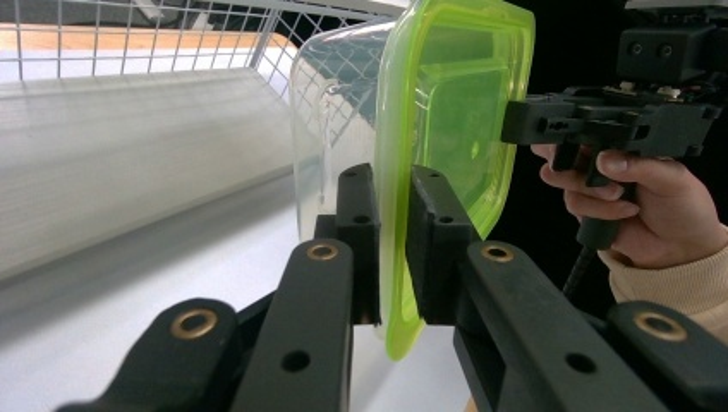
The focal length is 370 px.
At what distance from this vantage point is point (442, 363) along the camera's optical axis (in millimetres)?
370

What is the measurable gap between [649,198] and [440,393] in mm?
238

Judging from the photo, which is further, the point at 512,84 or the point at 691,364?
the point at 512,84

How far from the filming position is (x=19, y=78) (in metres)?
0.293

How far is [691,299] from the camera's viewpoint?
265mm

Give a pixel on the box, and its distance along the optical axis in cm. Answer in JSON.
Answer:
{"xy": [404, 136], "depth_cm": 10.2}

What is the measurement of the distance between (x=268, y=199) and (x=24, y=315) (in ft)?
0.654

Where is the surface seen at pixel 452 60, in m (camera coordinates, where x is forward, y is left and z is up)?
(0.178, -0.042, 0.070)

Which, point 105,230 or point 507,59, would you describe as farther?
point 105,230

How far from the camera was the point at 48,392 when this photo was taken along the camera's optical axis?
203 mm

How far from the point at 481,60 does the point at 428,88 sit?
3.5cm

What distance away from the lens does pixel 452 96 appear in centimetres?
18.9

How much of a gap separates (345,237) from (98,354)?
228 mm

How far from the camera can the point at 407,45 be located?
0.098m

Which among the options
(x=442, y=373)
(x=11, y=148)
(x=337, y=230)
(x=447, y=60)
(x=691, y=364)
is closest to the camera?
(x=691, y=364)

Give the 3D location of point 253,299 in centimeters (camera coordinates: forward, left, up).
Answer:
(30.1, 9.0, -7.6)

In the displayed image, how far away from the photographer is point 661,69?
22.3 centimetres

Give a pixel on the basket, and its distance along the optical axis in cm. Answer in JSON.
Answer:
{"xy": [136, 43], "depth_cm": 38.9}

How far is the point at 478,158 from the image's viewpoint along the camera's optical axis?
213mm
